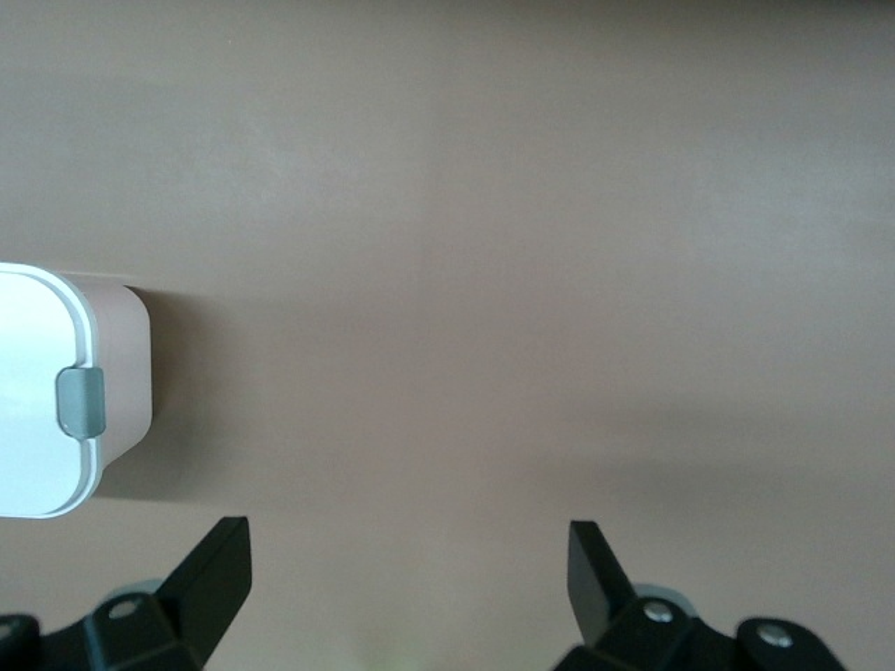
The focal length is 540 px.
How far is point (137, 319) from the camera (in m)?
0.581
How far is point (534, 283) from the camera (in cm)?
60.5
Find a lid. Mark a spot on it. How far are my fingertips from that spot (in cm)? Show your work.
Where the fingertips would meet: at (415, 534), depth ≈ 16.4 cm
Lid: at (51, 376), depth ≈ 48.0 cm
Ahead = object depth − fingertip depth = 48.0 − 16.4 = 31.6 cm
Right of the fingertips ≈ -34.8 cm
Down from the fingertips ≈ -2.5 cm
Distance = √(ahead² + right² + down²) = √(31.6² + (-34.8)² + (-2.5)²) = 47.1 cm
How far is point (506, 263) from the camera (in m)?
0.603
